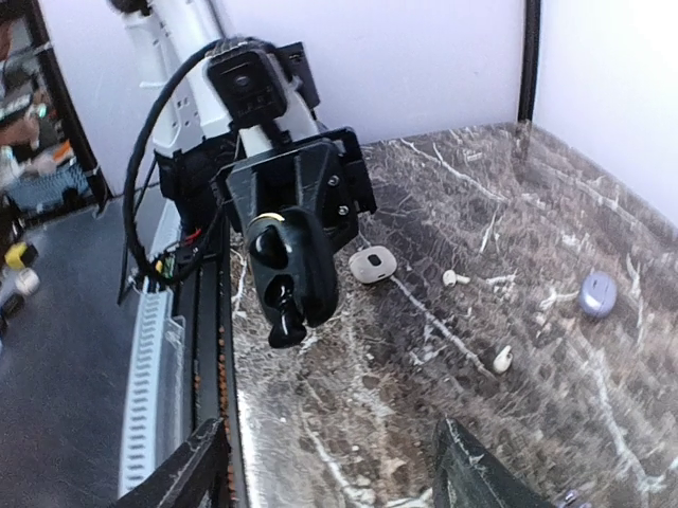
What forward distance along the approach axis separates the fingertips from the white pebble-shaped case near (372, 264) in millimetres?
Along the gripper's pointing direction, the white pebble-shaped case near (372, 264) lies ahead of the fingertips by 306 millimeters.

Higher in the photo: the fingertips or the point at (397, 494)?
In the photo, the fingertips appear higher than the point at (397, 494).

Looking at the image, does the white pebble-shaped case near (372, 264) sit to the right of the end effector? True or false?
True.

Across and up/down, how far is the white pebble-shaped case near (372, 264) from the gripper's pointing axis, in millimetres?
The alignment correction needed for the white pebble-shaped case near (372, 264) in the gripper's own frame is 48 millimeters right and 100 millimeters down.

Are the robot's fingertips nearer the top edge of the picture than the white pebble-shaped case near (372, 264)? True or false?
False.

